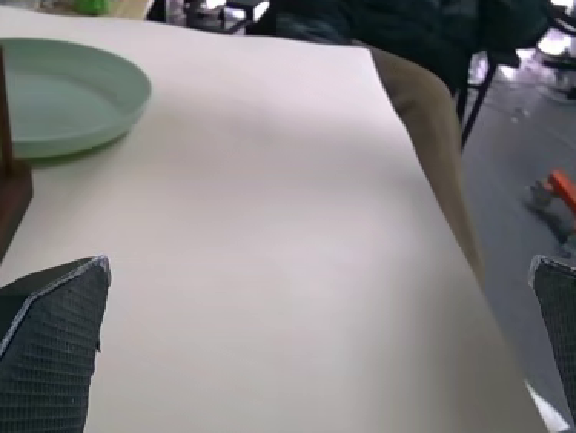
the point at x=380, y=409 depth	27.2 cm.
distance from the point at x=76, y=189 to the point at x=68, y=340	31.9 cm.
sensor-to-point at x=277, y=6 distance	96.3 cm.
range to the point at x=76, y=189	38.3 cm.
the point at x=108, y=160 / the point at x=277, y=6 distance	62.3 cm.
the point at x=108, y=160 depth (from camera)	42.2 cm.
